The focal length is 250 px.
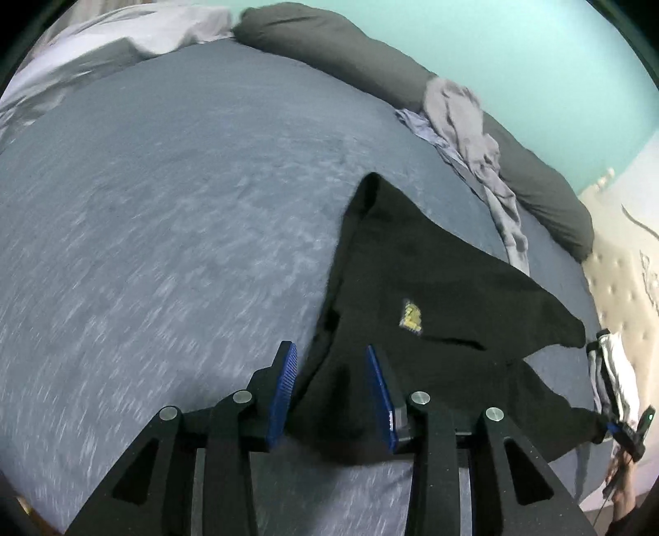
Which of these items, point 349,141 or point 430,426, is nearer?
point 430,426

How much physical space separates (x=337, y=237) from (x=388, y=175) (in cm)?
20.6

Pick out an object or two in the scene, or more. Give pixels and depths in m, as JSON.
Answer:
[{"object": "black garment", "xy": [433, 289], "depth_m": 0.286}, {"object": "blue-grey bed", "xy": [165, 206], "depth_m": 0.209}]

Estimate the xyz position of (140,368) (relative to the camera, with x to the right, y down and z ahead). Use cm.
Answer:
(-14.1, 6.5, 14.1)

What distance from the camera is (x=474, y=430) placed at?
63 mm

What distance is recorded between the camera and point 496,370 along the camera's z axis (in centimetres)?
26.4

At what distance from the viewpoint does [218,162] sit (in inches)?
10.43

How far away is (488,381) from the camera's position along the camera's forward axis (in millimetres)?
252

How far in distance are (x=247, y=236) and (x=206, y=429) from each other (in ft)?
0.652

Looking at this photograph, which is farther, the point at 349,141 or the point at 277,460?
the point at 349,141

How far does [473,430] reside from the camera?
0.205ft

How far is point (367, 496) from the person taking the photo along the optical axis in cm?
16.0

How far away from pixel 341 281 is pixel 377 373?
15.4 cm

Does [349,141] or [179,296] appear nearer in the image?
[179,296]

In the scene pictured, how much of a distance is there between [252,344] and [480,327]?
0.279m

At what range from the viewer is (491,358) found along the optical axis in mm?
270

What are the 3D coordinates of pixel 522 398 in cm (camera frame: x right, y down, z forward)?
(27.4, 16.7, 25.5)

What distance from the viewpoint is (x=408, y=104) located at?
2.038 ft
